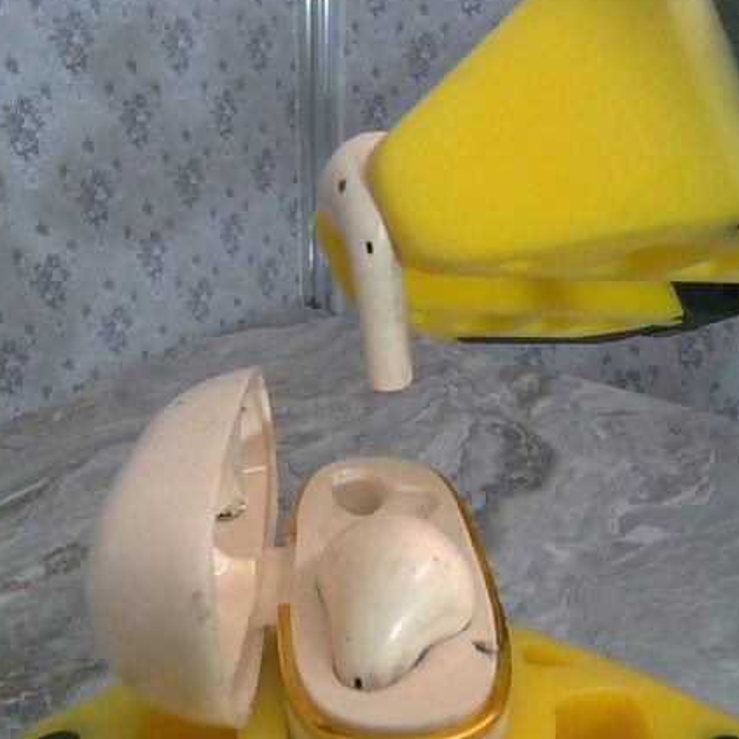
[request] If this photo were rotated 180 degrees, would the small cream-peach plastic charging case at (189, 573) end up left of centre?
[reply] no
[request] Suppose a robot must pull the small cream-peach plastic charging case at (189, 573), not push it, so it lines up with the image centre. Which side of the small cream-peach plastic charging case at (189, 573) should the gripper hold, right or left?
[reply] right
